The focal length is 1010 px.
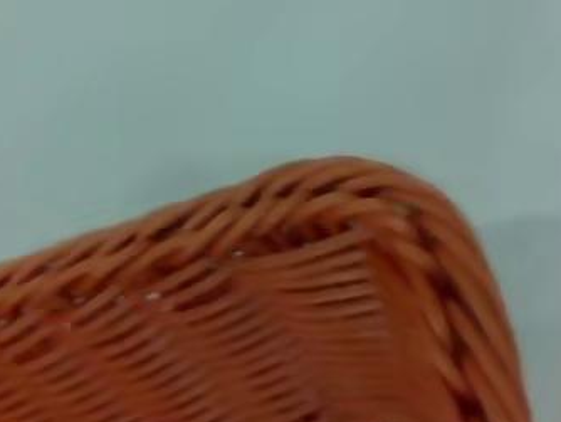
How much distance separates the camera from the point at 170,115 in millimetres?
380

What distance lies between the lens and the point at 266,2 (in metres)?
0.39

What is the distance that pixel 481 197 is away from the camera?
0.34 metres

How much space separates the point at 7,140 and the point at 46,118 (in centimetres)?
1.7

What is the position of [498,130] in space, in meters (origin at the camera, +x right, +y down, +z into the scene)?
(0.073, -0.027, 0.348)

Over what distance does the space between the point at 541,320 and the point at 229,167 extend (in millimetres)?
121

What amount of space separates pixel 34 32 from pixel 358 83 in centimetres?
13.8

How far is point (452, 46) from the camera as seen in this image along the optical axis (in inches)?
14.41

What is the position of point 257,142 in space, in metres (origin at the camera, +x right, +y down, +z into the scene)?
(-0.008, -0.025, 0.368)

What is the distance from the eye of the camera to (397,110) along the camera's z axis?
36.0cm

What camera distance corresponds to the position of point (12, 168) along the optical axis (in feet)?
1.26

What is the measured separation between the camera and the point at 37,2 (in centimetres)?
42.1

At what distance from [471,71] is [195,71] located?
0.337 ft

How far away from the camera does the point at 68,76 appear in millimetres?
399
